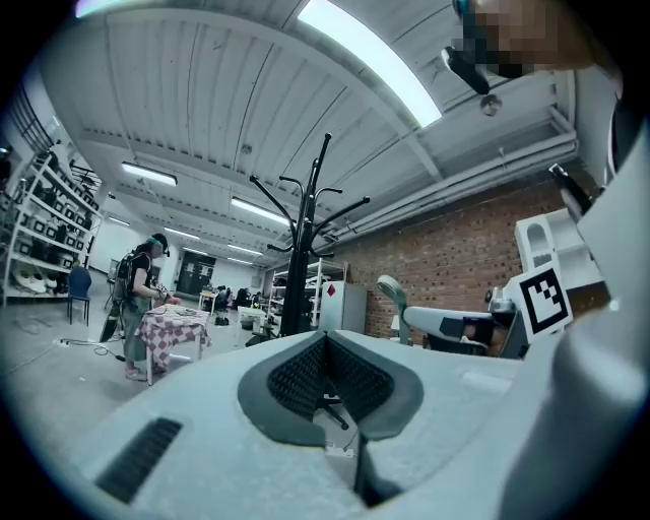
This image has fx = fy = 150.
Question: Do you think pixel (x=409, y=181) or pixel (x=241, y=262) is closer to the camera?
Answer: That's pixel (x=409, y=181).

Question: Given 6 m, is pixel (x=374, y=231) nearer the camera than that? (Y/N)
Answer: Y

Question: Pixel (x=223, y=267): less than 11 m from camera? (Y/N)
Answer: Y

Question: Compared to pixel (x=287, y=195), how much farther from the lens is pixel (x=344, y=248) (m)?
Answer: By about 0.75 m.

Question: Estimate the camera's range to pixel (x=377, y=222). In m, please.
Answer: Its depth is about 2.42 m.

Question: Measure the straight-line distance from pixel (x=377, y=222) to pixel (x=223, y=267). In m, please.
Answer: They're about 5.45 m apart.

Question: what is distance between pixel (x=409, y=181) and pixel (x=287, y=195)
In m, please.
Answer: About 1.97 m.

